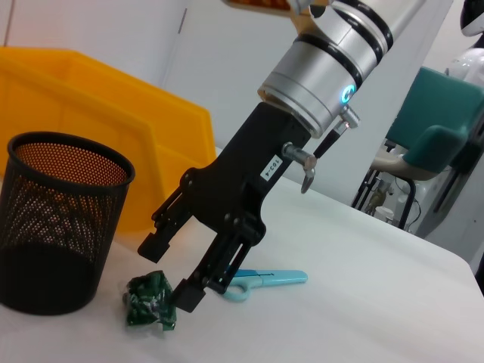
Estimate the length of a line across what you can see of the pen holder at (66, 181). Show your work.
Physical size ≈ 12.7 cm
Edge pixels: (46, 314), (74, 137)
Apparent size = √((74 − 46)² + (314 − 137)²) = 179 px
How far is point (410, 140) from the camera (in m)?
1.554
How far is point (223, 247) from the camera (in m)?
0.307
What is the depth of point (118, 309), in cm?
34.9
